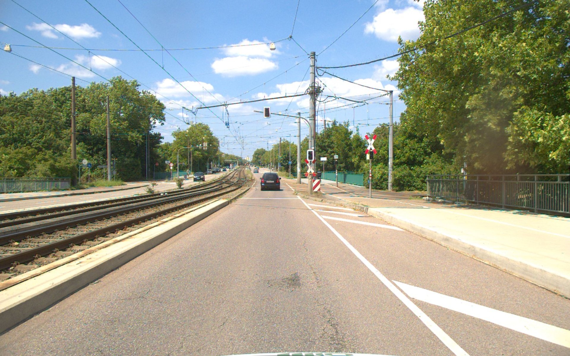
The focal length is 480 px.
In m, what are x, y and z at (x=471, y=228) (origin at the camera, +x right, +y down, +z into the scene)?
(4.43, 1.25, 11.69)

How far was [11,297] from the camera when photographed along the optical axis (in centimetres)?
505

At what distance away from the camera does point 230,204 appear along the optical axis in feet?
83.9

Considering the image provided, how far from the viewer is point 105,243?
9.26 metres

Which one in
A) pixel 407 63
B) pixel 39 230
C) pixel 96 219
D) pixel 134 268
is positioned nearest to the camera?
pixel 134 268

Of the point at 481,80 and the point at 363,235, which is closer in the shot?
the point at 363,235

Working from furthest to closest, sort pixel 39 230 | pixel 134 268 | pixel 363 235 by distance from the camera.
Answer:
1. pixel 363 235
2. pixel 39 230
3. pixel 134 268

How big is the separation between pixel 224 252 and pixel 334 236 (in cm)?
357

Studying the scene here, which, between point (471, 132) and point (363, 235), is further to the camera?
point (471, 132)

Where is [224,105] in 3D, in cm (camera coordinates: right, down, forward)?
(-569, -584, 4195)

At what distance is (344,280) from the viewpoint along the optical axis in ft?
23.1

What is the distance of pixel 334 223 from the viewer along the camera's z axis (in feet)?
51.5

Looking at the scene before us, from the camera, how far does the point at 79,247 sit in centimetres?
912

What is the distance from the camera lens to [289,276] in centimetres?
746

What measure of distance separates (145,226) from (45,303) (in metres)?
6.90

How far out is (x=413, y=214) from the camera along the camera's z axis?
16.2m

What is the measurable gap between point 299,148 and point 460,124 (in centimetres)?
4202

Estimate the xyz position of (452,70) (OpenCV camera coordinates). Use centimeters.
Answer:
(562, -344, 1653)

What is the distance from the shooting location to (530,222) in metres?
12.8

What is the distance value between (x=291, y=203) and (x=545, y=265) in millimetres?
19869

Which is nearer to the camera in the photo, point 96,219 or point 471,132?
point 96,219

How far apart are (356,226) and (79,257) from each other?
8.87 metres

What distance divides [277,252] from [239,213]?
9.87 meters
